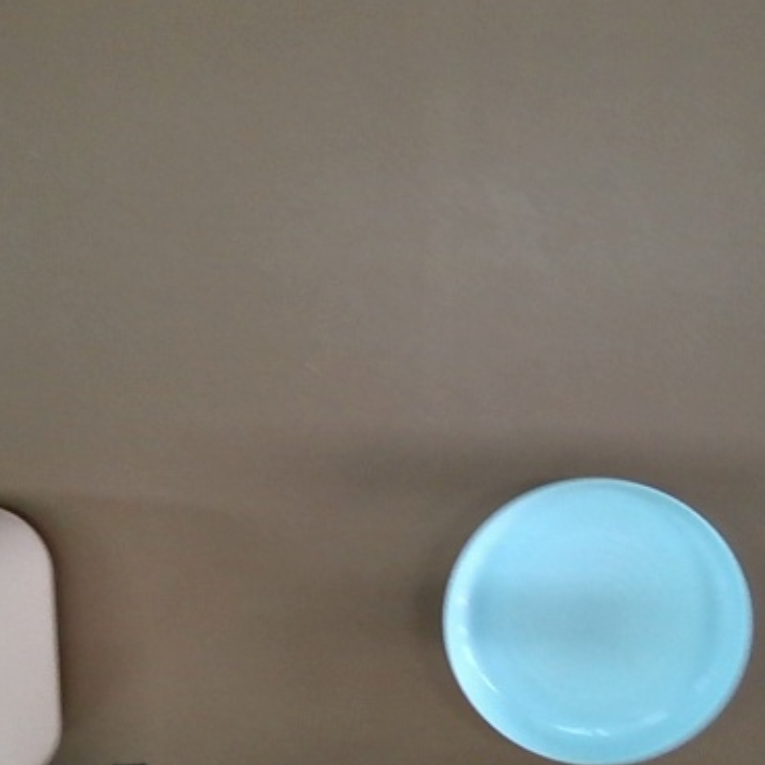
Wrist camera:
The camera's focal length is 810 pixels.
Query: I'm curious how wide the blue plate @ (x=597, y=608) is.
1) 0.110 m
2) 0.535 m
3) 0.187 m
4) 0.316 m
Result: 3)
